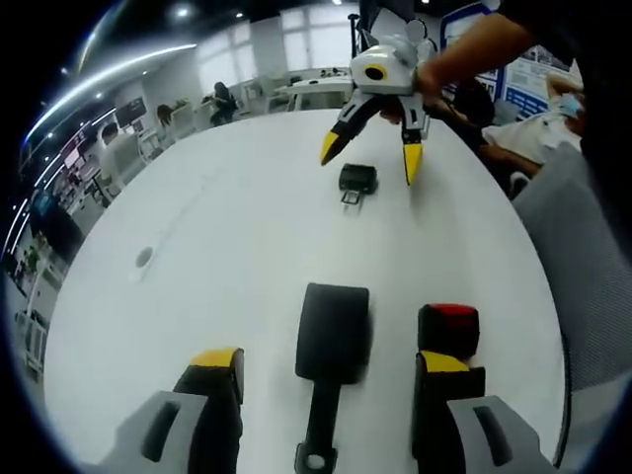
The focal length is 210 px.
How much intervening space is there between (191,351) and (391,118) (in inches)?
15.98

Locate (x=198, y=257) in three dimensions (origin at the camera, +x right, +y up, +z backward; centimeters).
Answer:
(-16.3, -0.2, -23.9)

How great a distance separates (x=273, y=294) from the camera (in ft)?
0.66

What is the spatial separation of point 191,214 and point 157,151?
366.2 cm

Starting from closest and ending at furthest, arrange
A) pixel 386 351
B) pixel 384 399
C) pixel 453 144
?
pixel 384 399, pixel 386 351, pixel 453 144

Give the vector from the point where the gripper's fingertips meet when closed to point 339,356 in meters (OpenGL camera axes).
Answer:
(0.007, -0.013, -0.021)

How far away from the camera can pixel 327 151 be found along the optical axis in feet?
0.86

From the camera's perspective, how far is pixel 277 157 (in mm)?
387

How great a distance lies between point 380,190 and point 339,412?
27.9 centimetres

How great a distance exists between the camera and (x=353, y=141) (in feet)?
1.35

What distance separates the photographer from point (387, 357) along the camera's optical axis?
0.15 metres

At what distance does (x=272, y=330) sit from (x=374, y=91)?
314 millimetres

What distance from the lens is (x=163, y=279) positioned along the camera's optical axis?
221mm

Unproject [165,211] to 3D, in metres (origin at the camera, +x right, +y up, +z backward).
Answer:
(-0.315, 0.087, -0.322)

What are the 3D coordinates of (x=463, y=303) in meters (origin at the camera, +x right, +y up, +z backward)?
(0.140, -0.048, -0.174)

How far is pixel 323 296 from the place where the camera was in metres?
0.16

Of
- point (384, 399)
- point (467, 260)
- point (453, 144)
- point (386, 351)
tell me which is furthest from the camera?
point (453, 144)

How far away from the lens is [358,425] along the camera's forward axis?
0.12 m

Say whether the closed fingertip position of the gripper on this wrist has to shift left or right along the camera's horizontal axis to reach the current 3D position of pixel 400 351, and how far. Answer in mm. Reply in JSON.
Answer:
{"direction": "right", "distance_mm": 61}

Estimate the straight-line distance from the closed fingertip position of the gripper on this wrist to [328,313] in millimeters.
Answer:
41

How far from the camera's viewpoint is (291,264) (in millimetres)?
221

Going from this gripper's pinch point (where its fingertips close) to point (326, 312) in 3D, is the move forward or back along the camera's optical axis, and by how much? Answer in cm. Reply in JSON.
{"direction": "forward", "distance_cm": 3.9}

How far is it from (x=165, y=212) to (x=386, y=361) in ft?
1.42

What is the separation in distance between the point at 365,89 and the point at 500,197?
0.974 ft

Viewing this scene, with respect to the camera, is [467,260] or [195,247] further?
[195,247]

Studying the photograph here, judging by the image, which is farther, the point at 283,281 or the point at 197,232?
the point at 197,232

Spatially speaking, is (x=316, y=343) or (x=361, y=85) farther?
(x=361, y=85)
